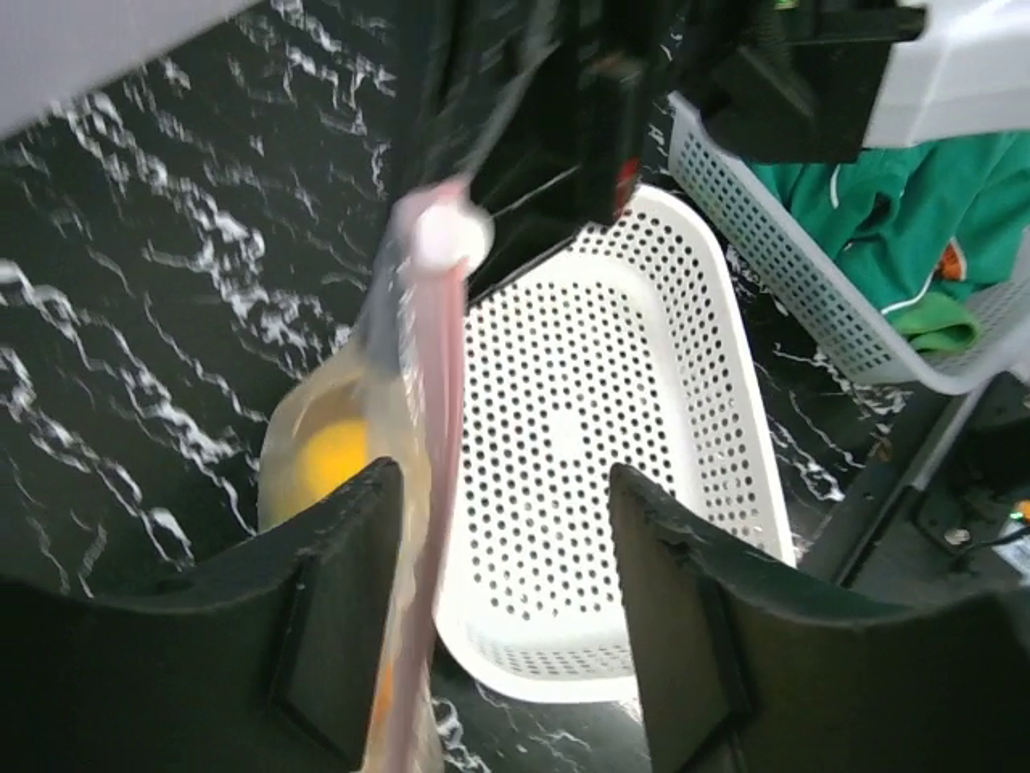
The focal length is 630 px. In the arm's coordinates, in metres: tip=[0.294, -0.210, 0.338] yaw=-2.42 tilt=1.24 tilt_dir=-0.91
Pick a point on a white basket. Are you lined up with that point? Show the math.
White basket: at (609, 358)
Going straight down, the gripper lands at: (434, 581)
Gap right in the image ≈ 0.134 m
Gap up in the image ≈ 0.182 m
Image right, in the arm's axes = (cos(yaw), sin(yaw)) = (cos(-2.42), sin(-2.42)) = (-0.751, -0.661)
Image up, in the arm's axes = (-sin(yaw), cos(yaw)) = (0.661, -0.751)
Move = gap right · image right + gap up · image up = 0.134 · (-0.751, -0.661) + 0.182 · (0.661, -0.751) = (0.020, -0.225) m
New position = tip + move = (0.294, -0.210) + (0.020, -0.225) = (0.314, -0.435) m
Distance to move = √(0.020² + (-0.225)²) = 0.226 m
Lined up (within 0.02 m)? 0.226 ≥ 0.02, so no
